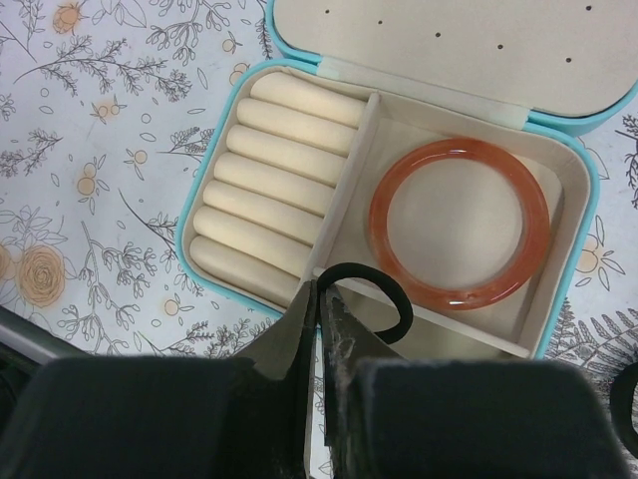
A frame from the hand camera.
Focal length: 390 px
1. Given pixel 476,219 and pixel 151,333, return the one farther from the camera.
pixel 151,333
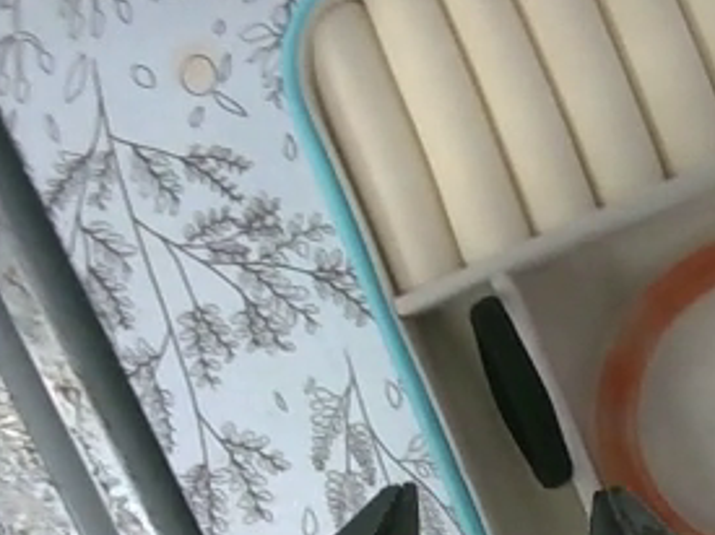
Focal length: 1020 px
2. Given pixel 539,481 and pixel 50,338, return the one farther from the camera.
pixel 50,338
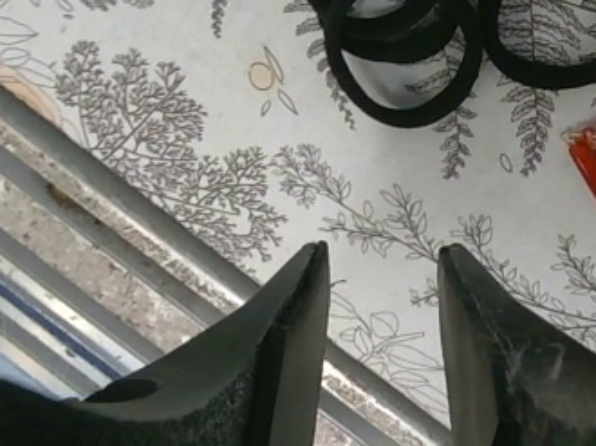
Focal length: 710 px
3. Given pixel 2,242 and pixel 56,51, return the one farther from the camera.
pixel 2,242
